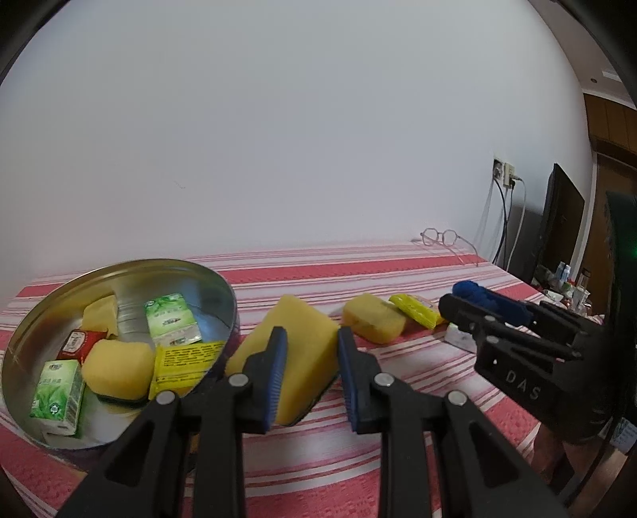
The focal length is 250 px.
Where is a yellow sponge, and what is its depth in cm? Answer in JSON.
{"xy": [374, 319], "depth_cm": 26.1}
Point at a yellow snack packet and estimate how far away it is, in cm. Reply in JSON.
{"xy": [180, 365], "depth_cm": 17.1}
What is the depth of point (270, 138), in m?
0.406
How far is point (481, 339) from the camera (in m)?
0.102
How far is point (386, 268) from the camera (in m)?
0.442
